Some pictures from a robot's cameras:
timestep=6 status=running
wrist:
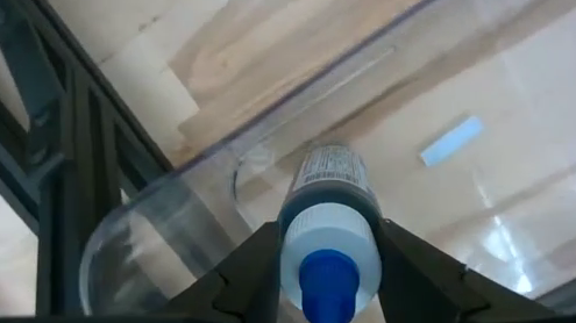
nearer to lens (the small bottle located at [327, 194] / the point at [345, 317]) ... the point at [345, 317]
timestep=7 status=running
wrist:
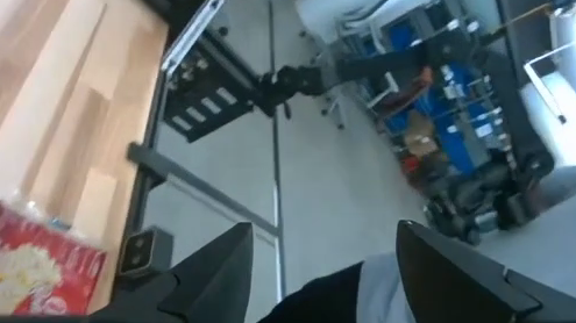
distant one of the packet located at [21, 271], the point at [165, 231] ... the point at [165, 231]
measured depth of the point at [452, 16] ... 488 cm
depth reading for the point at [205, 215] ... 188 cm
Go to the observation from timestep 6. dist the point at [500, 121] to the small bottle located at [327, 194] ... 13 cm
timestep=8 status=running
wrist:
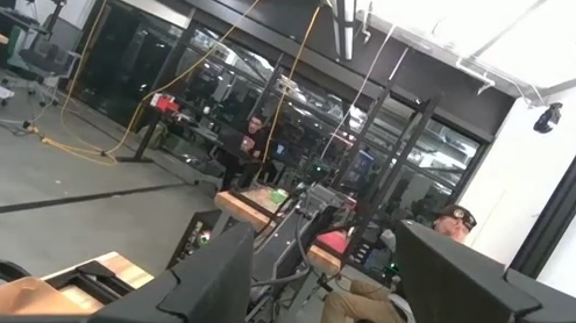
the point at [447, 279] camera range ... 8 cm
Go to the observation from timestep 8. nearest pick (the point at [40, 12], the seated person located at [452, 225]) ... the seated person located at [452, 225]
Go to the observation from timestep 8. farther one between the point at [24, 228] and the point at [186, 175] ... the point at [186, 175]
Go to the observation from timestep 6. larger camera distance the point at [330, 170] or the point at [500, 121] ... the point at [500, 121]
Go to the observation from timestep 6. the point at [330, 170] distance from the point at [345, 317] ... 5 cm
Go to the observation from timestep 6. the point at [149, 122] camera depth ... 20 cm
